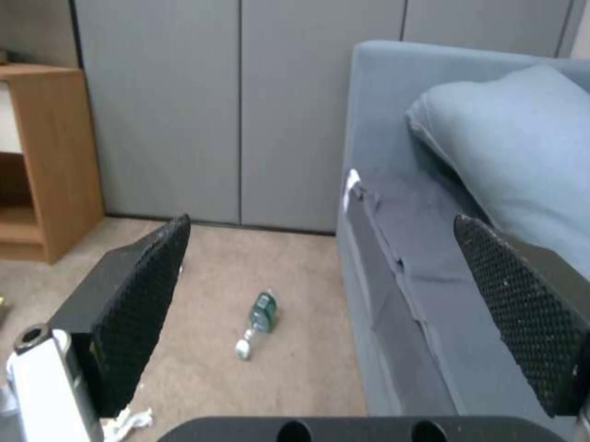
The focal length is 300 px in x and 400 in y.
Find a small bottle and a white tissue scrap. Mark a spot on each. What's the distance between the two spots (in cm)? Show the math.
Small bottle: at (263, 312), depth: about 77.8 cm
White tissue scrap: at (353, 178), depth: about 80.7 cm
Difference in the image plane: about 35.5 cm
Depth difference = 80.7 - 77.8 = 2.9 cm
Distance = sqrt(difference in the image plane^2 + depth difference^2) = sqrt(35.5^2 + 2.9^2) = 35.6 cm
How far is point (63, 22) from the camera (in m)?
1.043
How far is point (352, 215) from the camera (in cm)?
74.5
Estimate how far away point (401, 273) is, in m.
0.459
